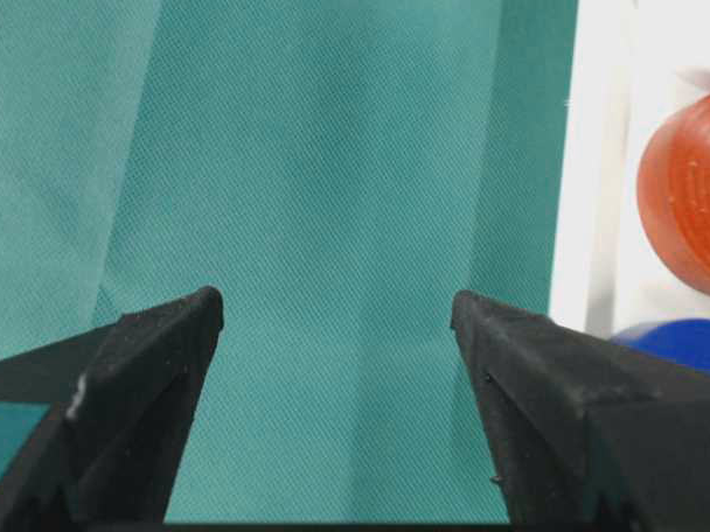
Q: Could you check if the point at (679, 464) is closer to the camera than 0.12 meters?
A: yep
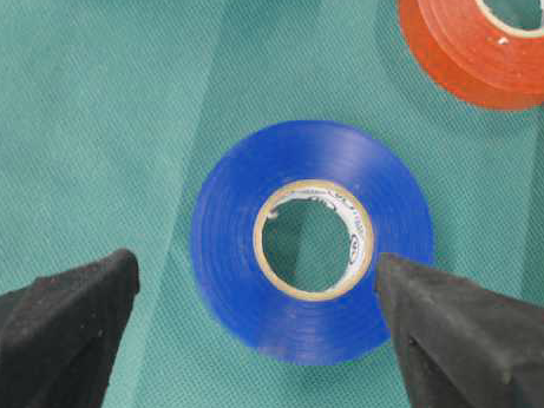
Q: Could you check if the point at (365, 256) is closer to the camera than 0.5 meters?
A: yep
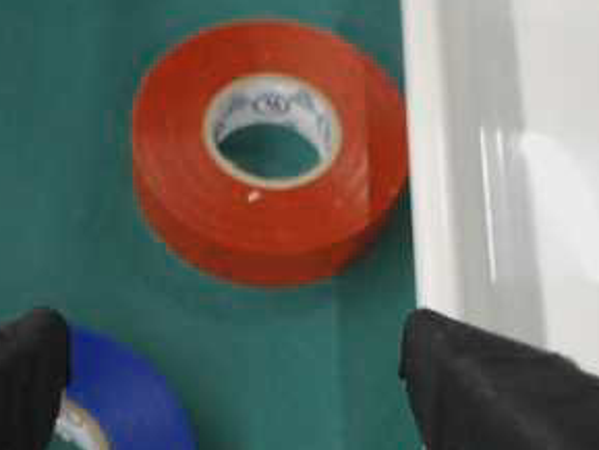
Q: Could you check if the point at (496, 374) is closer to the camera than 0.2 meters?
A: yep
